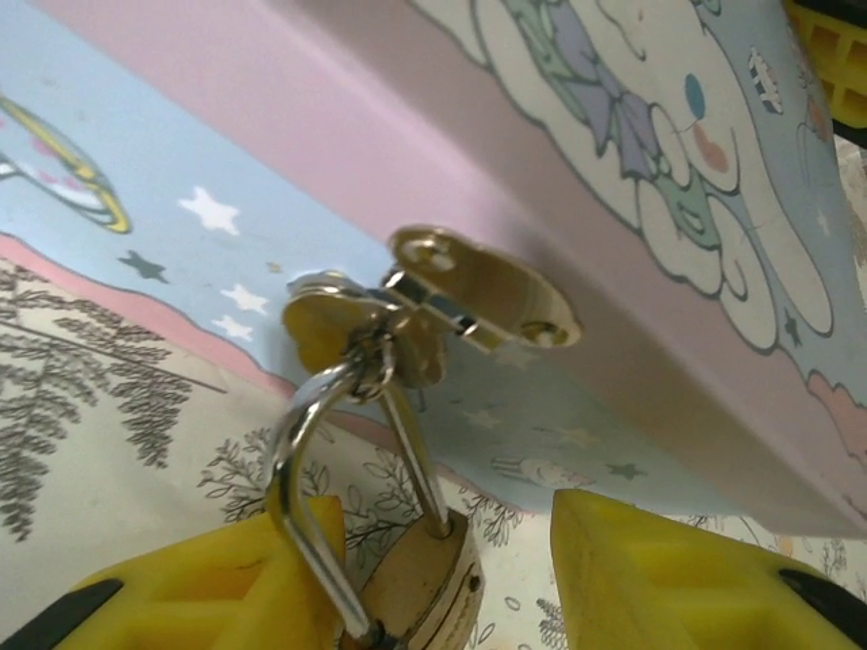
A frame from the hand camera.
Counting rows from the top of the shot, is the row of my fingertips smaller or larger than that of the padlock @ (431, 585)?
Smaller.
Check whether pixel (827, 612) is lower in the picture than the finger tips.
Yes.
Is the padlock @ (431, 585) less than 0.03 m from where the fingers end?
Yes.
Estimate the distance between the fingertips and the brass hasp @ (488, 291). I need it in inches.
2.2 in.
